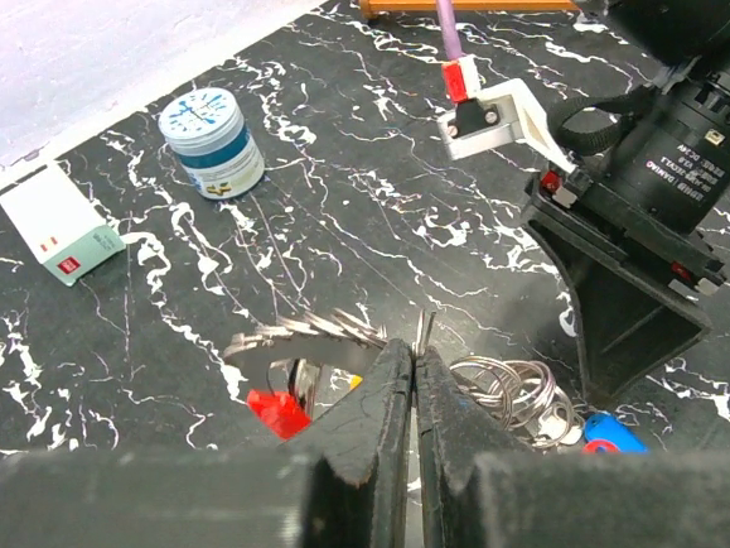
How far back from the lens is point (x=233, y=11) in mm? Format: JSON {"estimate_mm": 637}
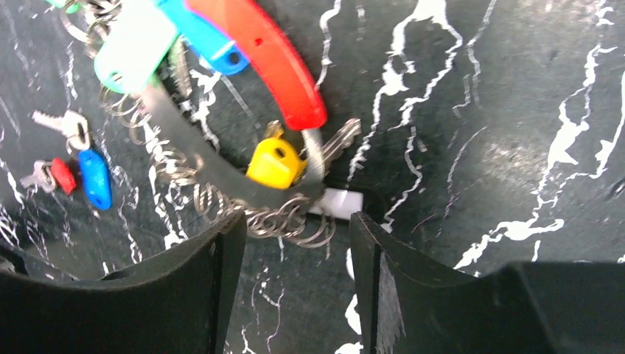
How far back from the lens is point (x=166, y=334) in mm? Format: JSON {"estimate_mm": 64}
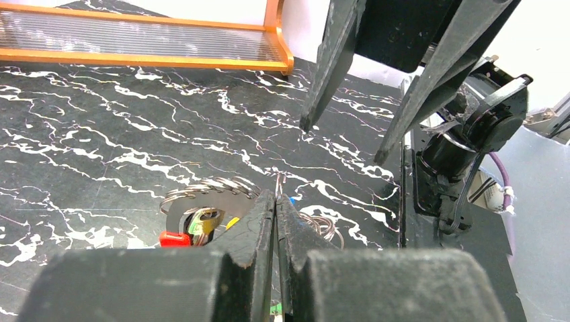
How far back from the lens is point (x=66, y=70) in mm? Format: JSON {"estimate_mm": 428}
